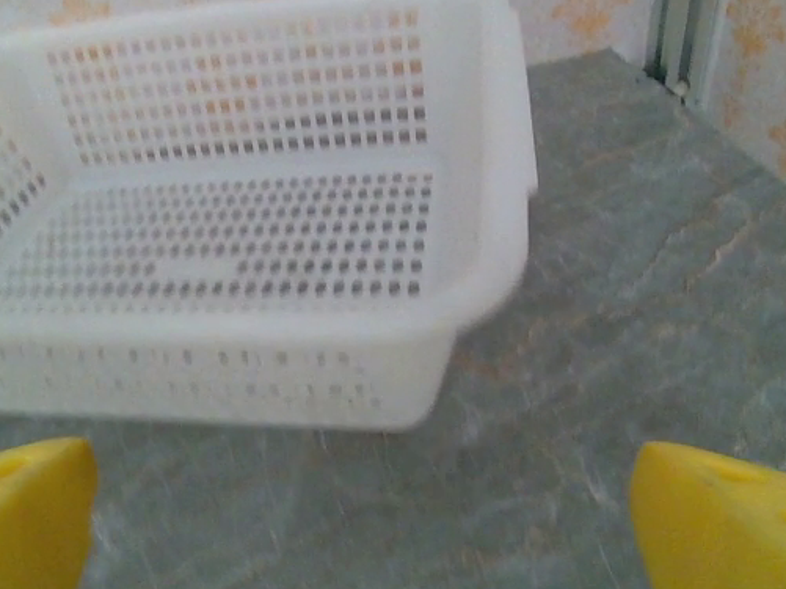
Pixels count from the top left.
lateral move to align with the white basket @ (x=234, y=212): 0.08 metres left
end effector advance needed to reach the white basket: 0.28 metres
